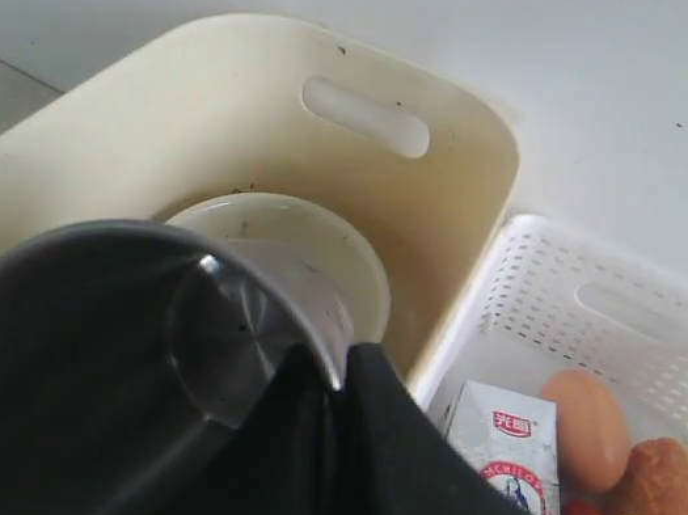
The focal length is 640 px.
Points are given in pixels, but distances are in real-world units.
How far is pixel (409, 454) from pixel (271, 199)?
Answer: around 292 mm
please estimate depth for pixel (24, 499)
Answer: around 132 mm
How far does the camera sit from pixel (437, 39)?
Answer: around 293 mm
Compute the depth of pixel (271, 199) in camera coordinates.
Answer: around 364 mm
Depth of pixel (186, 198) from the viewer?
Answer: around 371 mm
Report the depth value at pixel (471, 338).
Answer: around 376 mm
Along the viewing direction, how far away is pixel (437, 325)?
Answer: around 227 mm
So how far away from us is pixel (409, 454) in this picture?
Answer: around 82 mm
